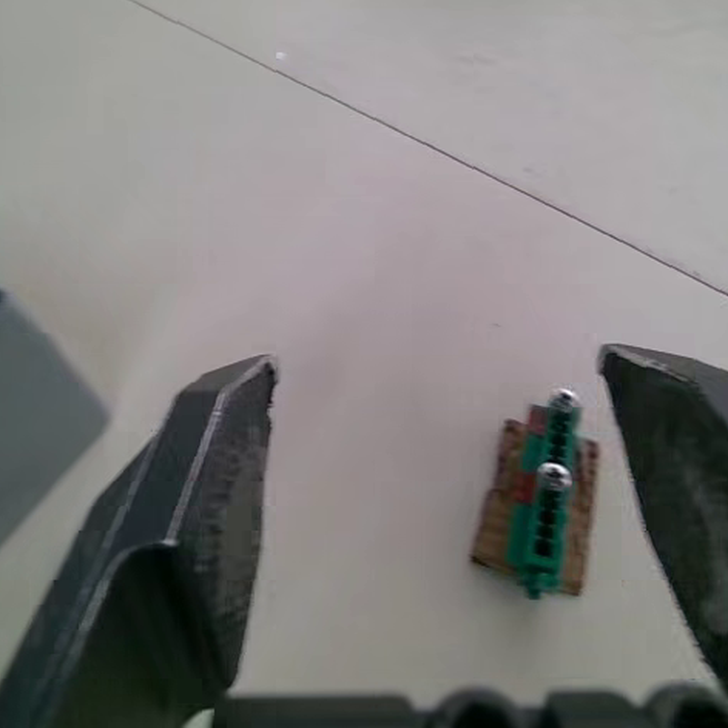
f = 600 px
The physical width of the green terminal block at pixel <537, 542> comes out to 14 mm.
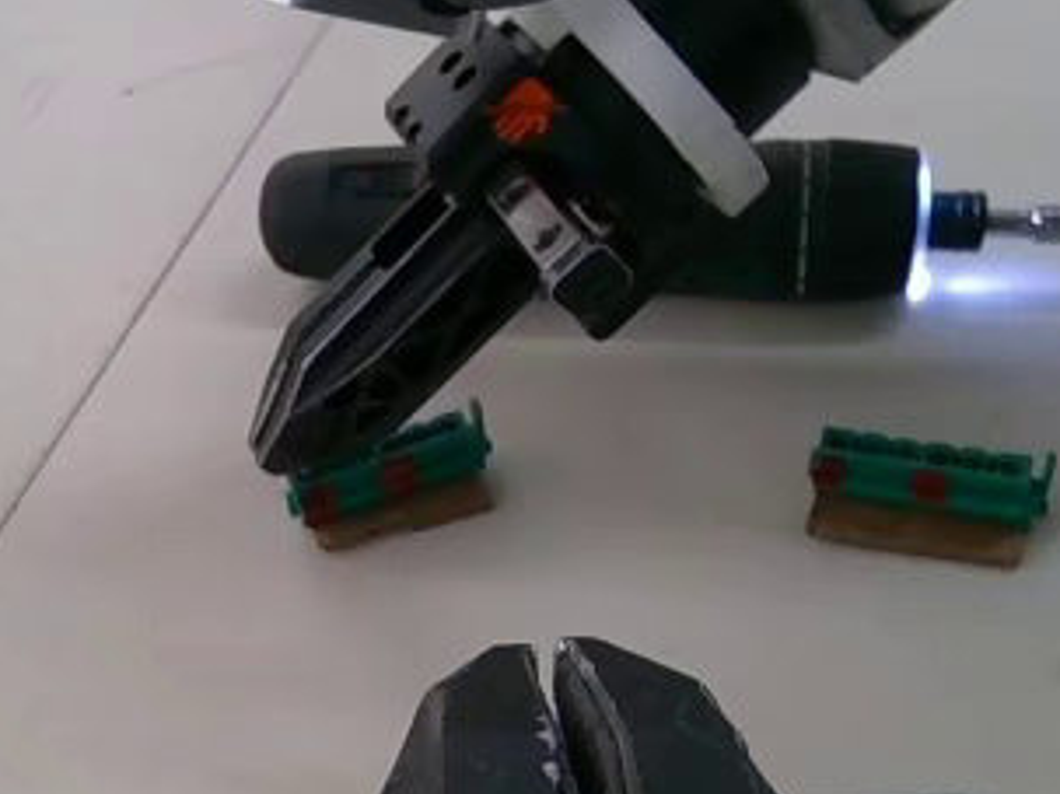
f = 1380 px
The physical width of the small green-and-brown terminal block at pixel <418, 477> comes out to 20 mm.
